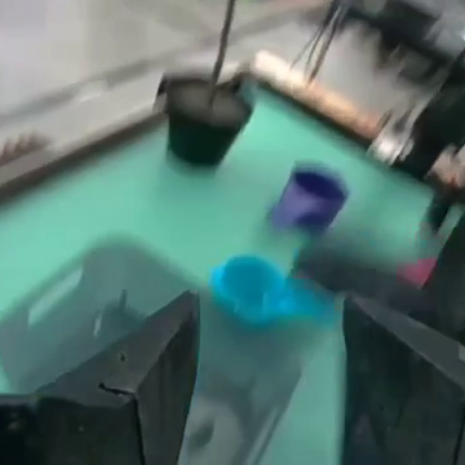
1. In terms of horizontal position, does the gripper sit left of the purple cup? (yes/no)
yes
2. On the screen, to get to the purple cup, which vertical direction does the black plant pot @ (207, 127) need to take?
down
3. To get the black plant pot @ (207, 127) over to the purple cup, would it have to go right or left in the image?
right
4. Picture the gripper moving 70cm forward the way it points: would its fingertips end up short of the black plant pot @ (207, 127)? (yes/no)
no
